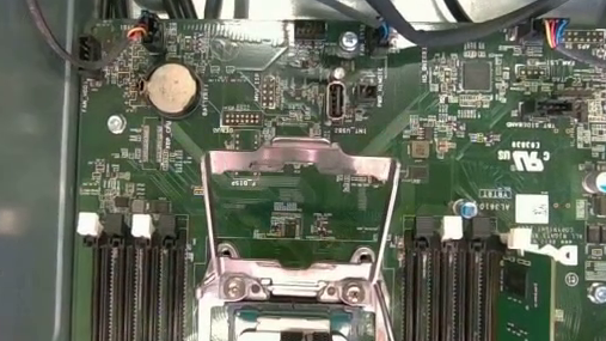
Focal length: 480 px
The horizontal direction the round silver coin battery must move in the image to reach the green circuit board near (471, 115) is right.
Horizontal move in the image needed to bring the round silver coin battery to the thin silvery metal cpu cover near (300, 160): right.
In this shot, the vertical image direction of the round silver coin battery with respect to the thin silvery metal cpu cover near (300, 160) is up.
